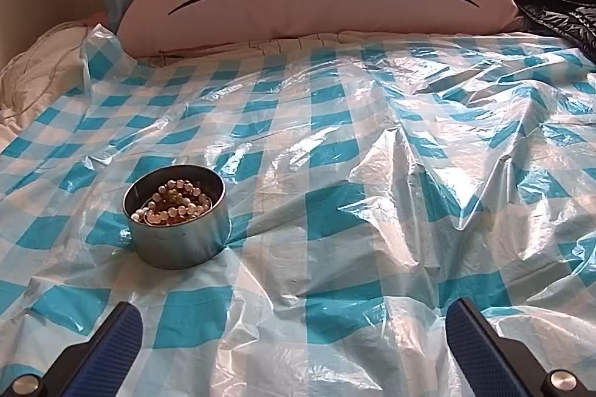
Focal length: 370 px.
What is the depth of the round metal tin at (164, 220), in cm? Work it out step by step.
Physical span ≈ 8.8 cm
Opposite edges: (129, 230), (227, 203)
Span in the image = √((227 - 129)² + (230 - 203)²) = 102 px
Depth = focal length × physical span / span in the image = 370 × 8.8 / 102 = 31.9 cm
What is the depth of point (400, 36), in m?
0.830
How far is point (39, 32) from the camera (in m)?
0.910
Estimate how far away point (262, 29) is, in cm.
90.2
